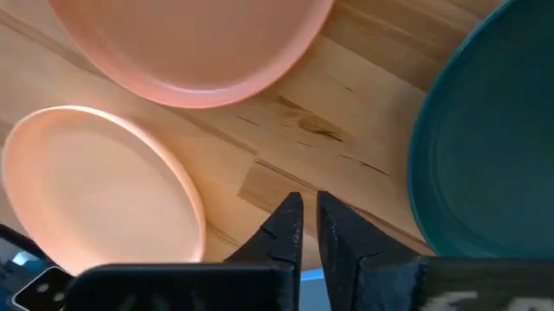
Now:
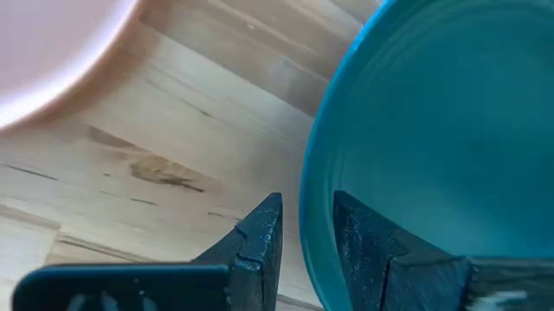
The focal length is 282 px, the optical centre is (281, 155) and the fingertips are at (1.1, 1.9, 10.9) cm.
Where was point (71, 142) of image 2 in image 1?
[268, 105]
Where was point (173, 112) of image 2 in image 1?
[329, 88]
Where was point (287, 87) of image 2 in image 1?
[408, 70]
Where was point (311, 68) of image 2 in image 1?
[428, 56]
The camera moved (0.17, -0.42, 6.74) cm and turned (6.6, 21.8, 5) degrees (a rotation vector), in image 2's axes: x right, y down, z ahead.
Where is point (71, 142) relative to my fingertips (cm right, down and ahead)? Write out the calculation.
Same point in image 1: (268, 105)
Lens distortion: small
Without the rotation = (268, 105) rotated by (-6.6, -21.8, -5) degrees = (150, 141)
Parallax in x = 150 - 71 = 79 px
Pixels from centre = 150 - 281 = -131 px
Depth = (focal length · move right - pixels from centre · move ahead) / parallax = (282 · 0.17 - (-131) · 6.74) / 79 = (47.94 - (-882.94)) / 79 = 930.88 / 79 = 11.8 cm
Right of the camera = (x - centre x) · depth / focal length = (71 - 281) · 11.8 / 282 = -8.8 cm
Down from the camera = (y - centre y) · depth / focal length = (142 - 155) · 11.8 / 282 = -0.5 cm
Offset = (right, down, depth) - fingertips = (-8.8, -0.5, 11.8) - (1.1, 1.9, 10.9) = (-9.9, -2.4, 0.9) cm
Between the fingers? no
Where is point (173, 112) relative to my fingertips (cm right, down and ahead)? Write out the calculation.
Same point in image 1: (329, 88)
Lens distortion: small
Without the rotation = (329, 88) rotated by (-6.6, -21.8, -5) degrees = (216, 122)
Parallax in x = 216 - 173 = 43 px
Pixels from centre = 216 - 281 = -65 px
Depth = (focal length · move right - pixels from centre · move ahead) / parallax = (282 · 0.17 - (-65) · 6.74) / 43 = (47.94 - (-438.1)) / 43 = 486.04 / 43 = 11.3 cm
Right of the camera = (x - centre x) · depth / focal length = (173 - 281) · 11.3 / 282 = -4.3 cm
Down from the camera = (y - centre y) · depth / focal length = (112 - 155) · 11.3 / 282 = -1.7 cm
Offset = (right, down, depth) - fingertips = (-4.3, -1.7, 11.3) - (1.1, 1.9, 10.9) = (-5.4, -3.6, 0.4) cm
Between the fingers? no
